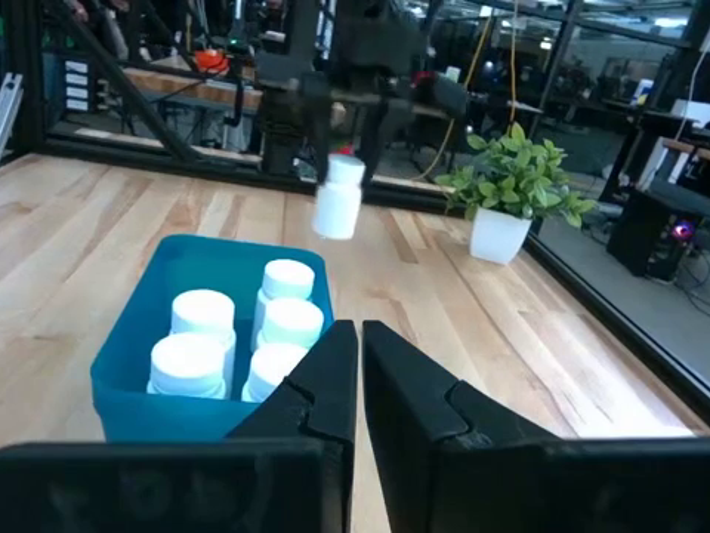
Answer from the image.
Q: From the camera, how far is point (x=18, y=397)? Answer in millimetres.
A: About 274 mm
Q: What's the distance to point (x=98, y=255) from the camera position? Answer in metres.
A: About 0.436 m
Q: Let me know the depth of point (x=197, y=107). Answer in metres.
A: About 1.562 m
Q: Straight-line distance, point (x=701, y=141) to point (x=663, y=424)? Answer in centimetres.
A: About 388.3 cm
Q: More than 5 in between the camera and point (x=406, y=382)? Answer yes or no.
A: No
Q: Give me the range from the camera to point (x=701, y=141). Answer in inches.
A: About 136.5 in
